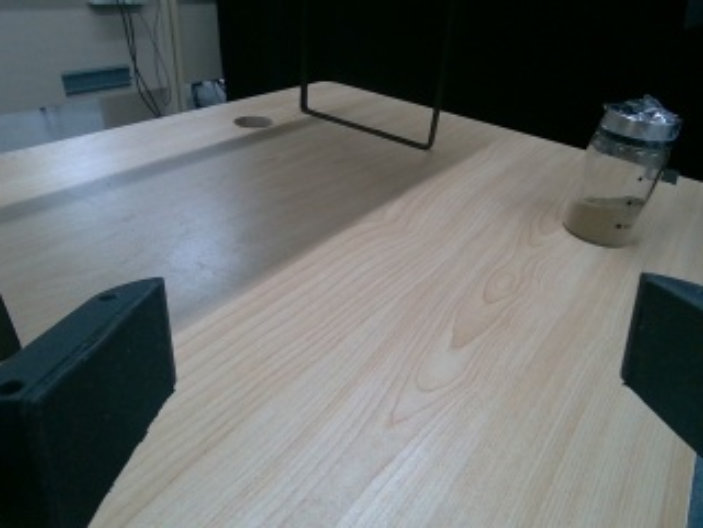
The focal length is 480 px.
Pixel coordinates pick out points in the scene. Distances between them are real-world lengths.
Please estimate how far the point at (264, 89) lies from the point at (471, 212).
131.5 centimetres or so.

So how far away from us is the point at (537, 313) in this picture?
35.4 centimetres.

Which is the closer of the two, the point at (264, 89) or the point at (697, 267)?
That would be the point at (697, 267).

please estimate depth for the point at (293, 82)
Somewhere near 152.6 centimetres.

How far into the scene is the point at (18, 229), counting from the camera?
About 39.3 centimetres from the camera.

